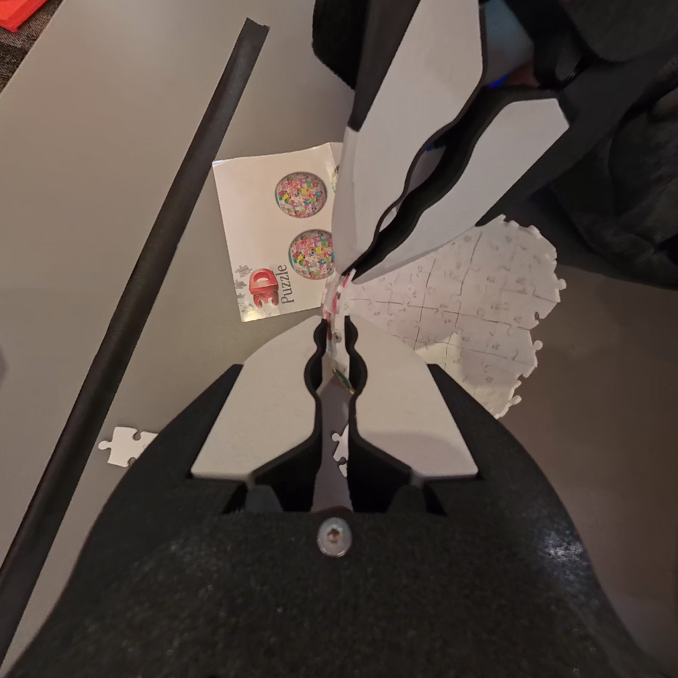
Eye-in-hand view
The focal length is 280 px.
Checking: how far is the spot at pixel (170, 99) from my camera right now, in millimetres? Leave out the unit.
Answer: 255
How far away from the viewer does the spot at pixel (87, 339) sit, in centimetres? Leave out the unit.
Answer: 20.7
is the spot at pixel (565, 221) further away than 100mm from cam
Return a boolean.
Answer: True
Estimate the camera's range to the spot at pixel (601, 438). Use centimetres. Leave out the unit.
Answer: 23.9
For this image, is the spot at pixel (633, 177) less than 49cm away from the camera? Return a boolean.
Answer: True
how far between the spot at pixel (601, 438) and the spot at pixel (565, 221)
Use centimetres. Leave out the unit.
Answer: 20.3
